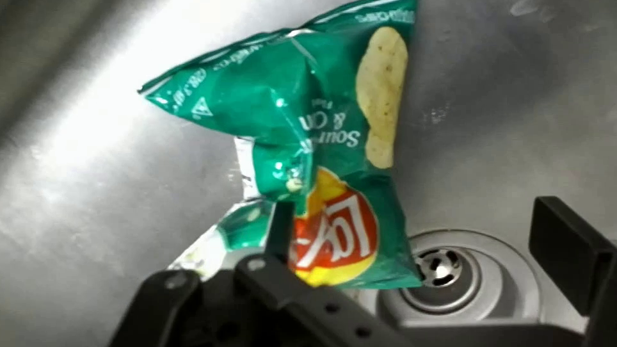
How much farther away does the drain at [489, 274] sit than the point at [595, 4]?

0.08 m.

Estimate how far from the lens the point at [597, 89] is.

0.23 m.

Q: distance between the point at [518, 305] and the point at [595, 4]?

0.18 m.

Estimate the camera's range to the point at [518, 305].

0.30 m.

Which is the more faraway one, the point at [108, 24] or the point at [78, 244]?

The point at [78, 244].

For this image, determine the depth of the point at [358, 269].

0.20 m.

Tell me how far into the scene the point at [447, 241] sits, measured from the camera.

0.27 m.

